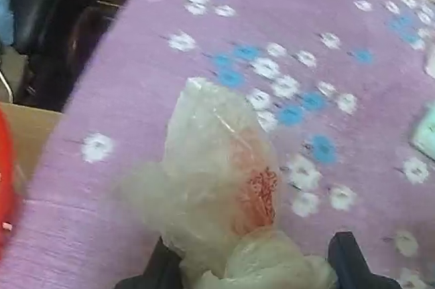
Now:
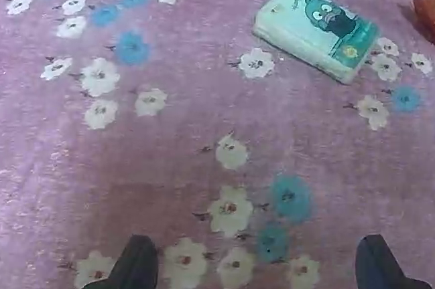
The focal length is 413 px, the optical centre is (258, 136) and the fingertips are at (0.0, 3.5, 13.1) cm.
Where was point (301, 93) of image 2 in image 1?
out of view
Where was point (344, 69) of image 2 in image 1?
out of view
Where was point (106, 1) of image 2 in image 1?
[289, 101]
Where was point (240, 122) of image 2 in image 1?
[411, 218]
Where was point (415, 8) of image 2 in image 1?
out of view
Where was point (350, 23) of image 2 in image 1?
out of view
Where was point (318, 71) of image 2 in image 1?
out of view
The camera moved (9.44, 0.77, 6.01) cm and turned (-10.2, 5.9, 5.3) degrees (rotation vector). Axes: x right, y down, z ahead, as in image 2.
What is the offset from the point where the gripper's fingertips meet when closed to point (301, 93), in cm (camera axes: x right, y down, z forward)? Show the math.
Match in image 1: out of view, so can't triangulate
Estimated depth: about 25.7 cm
Right of the camera = (x - centre x) * depth / focal length = (301 - 258) * 25.7 / 413 = 2.7 cm
Down from the camera = (y - centre y) * depth / focal length = (93 - 136) * 25.7 / 413 = -2.7 cm
From the fingertips = (right, down, depth) - fingertips = (2.7, -2.7, 25.7) - (0.0, 3.5, 13.1) = (2.7, -6.2, 12.6) cm
If I closed now, would that point be between the fingertips? no
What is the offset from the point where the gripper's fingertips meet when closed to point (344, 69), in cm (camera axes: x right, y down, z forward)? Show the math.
Match in image 1: out of view, so can't triangulate
Estimated depth: about 25.5 cm
Right of the camera: about 5.4 cm
Down from the camera: about -4.3 cm
From the fingertips = (right, down, depth) - fingertips = (5.4, -4.3, 25.5) - (0.0, 3.5, 13.1) = (5.4, -7.8, 12.4) cm
If I closed now, would that point be between the fingertips? no
